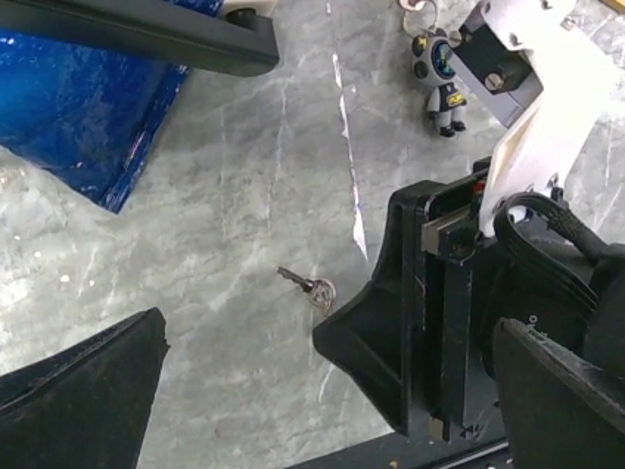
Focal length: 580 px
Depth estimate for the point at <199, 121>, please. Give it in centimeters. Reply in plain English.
From the lens, the point at <199, 121> is about 28.9 cm away.
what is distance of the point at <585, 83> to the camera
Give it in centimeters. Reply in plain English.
The point at <585, 83> has a depth from the camera of 18.2 cm.
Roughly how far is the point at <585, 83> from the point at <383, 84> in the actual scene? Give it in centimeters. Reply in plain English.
distance from the point at <585, 83> to the point at <383, 84> is roughly 15.6 cm
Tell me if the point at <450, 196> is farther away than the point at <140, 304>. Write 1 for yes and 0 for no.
0
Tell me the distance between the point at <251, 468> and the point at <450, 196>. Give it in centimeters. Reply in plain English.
The distance from the point at <251, 468> to the point at <450, 196> is 18.4 cm.
